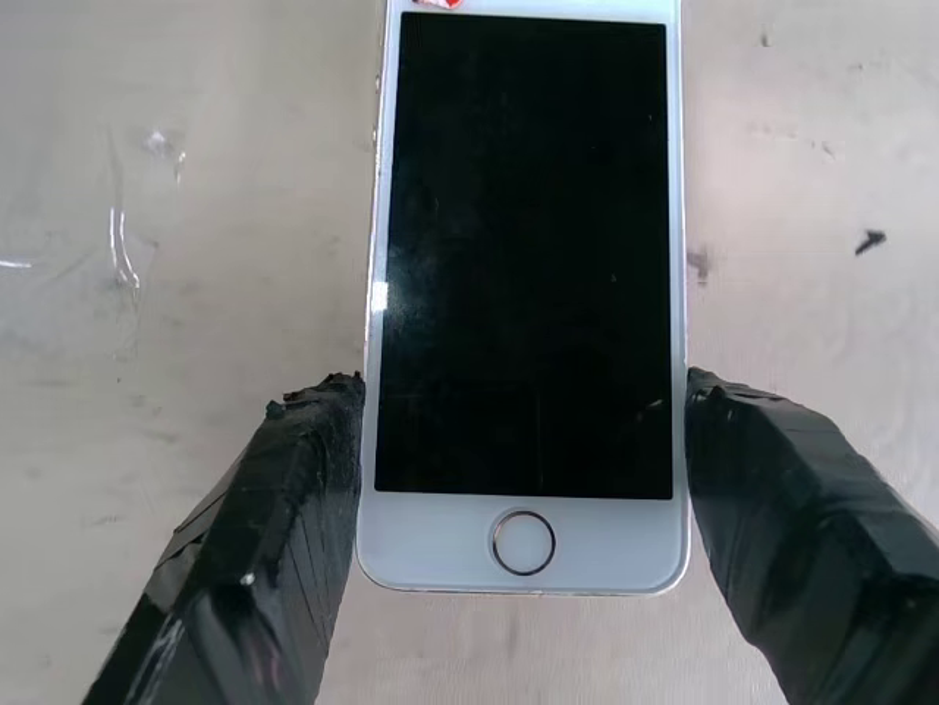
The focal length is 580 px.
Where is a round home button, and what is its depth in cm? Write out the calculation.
Pixel: (525, 541)
Opposite edges: (500, 519), (546, 566)
Span in the image = sqrt((546 - 500)^2 + (566 - 519)^2) = 66 px
Actual span: about 1.1 cm
Depth = focal length * actual span / span in the image = 580 * 1.1 / 66 = 9.7 cm
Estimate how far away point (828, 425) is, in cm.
7.2
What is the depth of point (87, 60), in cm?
11.8
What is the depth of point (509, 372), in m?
0.097
